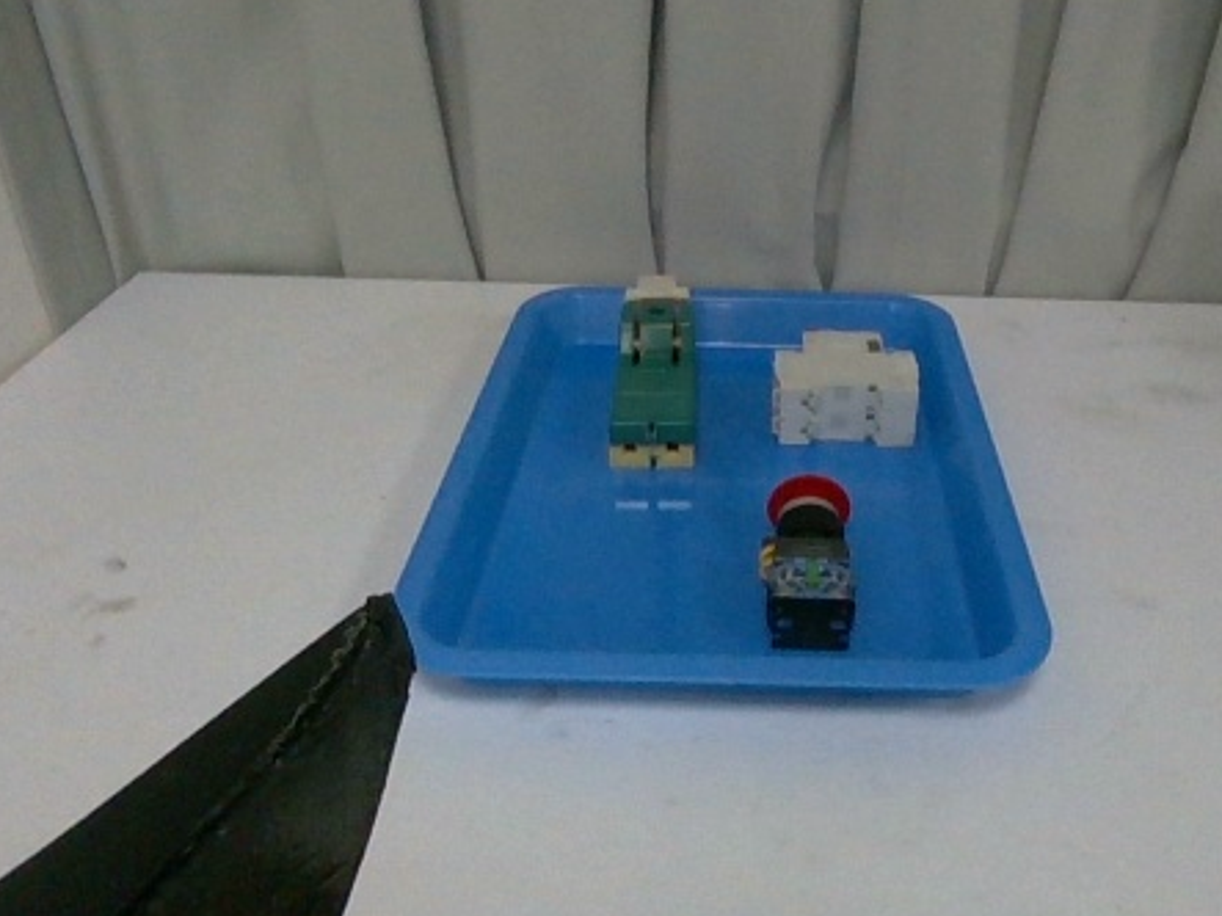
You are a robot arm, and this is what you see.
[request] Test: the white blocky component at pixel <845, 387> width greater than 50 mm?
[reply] Yes
